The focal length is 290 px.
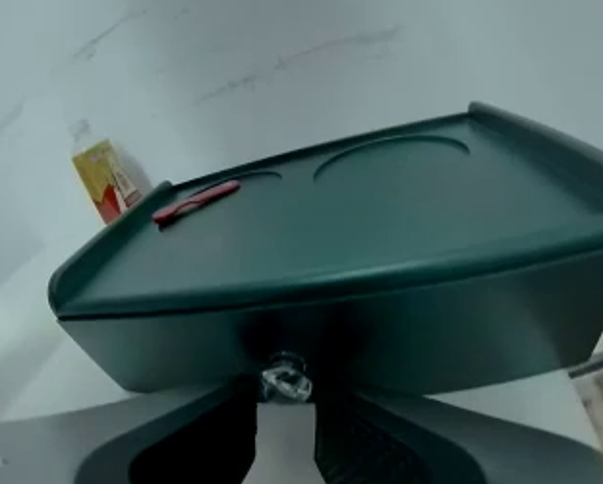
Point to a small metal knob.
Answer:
(285, 378)

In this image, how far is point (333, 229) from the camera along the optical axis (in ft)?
0.417

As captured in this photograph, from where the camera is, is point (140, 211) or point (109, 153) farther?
point (109, 153)

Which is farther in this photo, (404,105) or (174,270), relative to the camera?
(404,105)

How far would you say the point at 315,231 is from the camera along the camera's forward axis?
12.9 centimetres

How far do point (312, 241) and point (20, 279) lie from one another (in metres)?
0.620

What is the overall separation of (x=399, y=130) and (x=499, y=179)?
0.293 feet

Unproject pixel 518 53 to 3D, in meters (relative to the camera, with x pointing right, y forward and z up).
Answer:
(0.283, 0.291, 0.241)

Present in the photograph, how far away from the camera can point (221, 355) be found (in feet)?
0.414

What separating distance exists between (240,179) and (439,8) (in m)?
0.327

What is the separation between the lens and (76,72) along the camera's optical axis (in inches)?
13.72

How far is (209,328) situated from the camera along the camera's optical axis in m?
0.109

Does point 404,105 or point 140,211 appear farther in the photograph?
point 404,105

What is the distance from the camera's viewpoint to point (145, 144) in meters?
0.412

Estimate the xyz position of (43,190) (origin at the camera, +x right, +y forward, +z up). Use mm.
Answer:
(-533, 474, 107)

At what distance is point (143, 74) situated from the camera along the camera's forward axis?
13.87 inches

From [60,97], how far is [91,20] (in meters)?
0.145

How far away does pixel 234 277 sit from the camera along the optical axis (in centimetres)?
11.2
